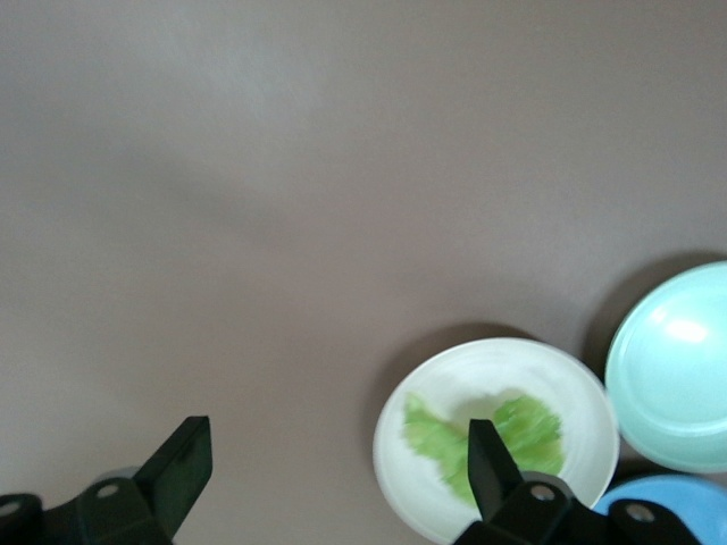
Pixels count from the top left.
In this image, the depth of the blue plate at 667,357 is roughly 40.2 cm.
Seen from the wrist camera, the blue plate at 667,357 is offset from the fingertips by 28.7 cm right.
